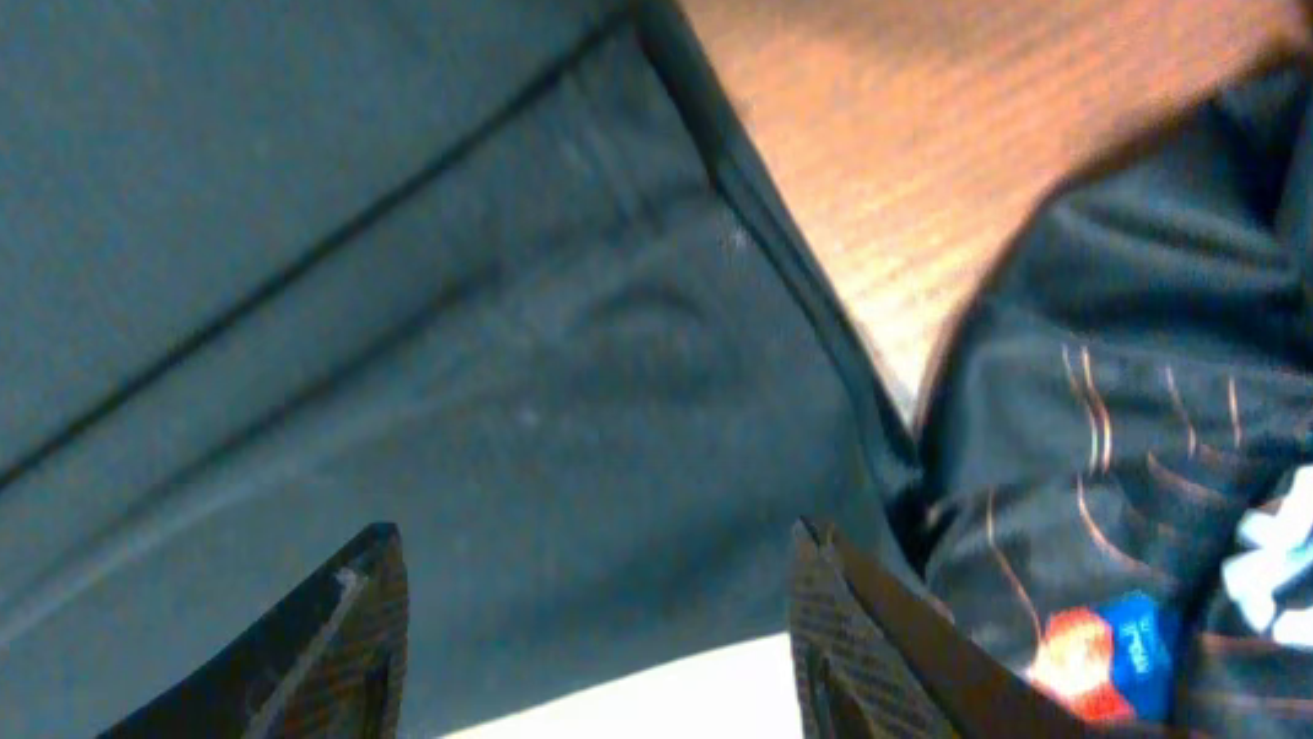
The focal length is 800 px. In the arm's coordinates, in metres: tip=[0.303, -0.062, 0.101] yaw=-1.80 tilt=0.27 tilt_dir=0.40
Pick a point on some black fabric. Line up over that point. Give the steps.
Black fabric: at (1152, 369)
Spot straight below the gripper: (664, 335)
Offset right in the image: about 0.109 m
Offset up in the image: about 0.001 m
Image right, in the arm's axes = (cos(yaw), sin(yaw)) = (cos(-1.80), sin(-1.80)) = (-0.227, -0.974)
Image up, in the arm's axes = (-sin(yaw), cos(yaw)) = (0.974, -0.227)
Move = offset right * image right + offset up * image up = 0.109 * (-0.227, -0.974) + 0.001 * (0.974, -0.227) = (-0.024, -0.106) m
New position = tip + move = (0.303, -0.062) + (-0.024, -0.106) = (0.279, -0.168) m
Length of the move = sqrt((-0.024)^2 + (-0.106)^2) = 0.109 m
Already lined up (within 0.02 m)? 0.109 >= 0.02, so no
